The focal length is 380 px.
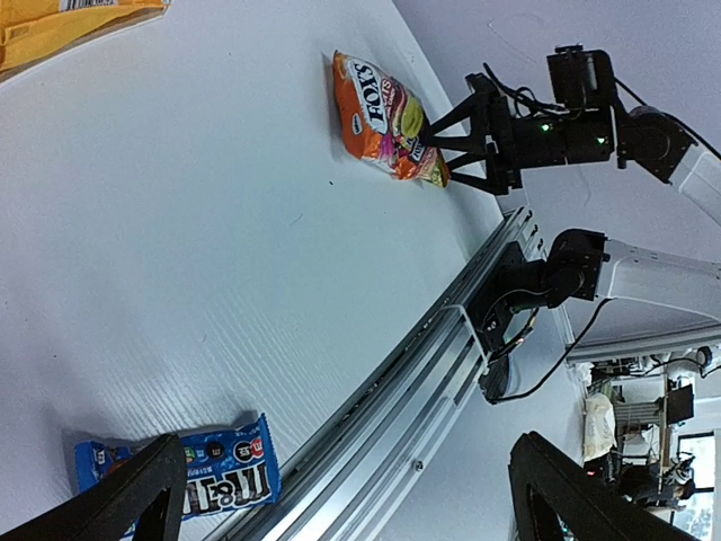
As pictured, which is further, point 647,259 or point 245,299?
point 647,259

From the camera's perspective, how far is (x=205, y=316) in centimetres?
24.2

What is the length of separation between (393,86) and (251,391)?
0.329 m

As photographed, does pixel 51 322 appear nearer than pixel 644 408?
Yes

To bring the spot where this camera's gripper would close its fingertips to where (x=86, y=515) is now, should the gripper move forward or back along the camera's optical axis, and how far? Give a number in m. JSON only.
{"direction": "back", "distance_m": 0.042}

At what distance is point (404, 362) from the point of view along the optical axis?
0.356m

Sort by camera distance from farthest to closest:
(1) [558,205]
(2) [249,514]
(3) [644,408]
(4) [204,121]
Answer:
1. (3) [644,408]
2. (1) [558,205]
3. (4) [204,121]
4. (2) [249,514]

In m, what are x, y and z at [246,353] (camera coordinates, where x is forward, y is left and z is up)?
(0.256, 0.072, -0.062)

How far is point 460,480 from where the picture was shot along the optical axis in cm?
37.0

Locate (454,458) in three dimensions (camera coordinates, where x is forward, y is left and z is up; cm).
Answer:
(37.0, -11.4, -21.0)

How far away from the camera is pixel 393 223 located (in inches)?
15.49

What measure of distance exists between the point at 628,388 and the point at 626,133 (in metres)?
3.314

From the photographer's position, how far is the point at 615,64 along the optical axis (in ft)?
1.354

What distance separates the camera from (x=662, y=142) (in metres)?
0.268

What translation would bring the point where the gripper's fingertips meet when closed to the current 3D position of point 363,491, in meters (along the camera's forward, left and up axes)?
(0.187, -0.012, -0.136)

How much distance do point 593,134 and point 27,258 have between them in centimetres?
47.6

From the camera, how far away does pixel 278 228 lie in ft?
0.975

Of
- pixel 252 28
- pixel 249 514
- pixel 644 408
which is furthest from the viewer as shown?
pixel 644 408

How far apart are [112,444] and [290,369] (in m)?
0.140

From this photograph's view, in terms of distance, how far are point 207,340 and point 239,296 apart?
0.039 metres

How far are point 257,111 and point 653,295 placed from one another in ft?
1.517

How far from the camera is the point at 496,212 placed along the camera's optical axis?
575mm

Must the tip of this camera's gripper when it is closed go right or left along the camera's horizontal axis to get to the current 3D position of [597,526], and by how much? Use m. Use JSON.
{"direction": "right", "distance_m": 0.048}

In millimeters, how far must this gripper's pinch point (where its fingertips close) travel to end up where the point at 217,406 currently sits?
170

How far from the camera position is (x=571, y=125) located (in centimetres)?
32.9

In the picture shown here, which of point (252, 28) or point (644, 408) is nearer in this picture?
point (252, 28)

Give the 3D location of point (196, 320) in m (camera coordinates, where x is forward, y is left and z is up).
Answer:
(0.237, 0.101, -0.037)
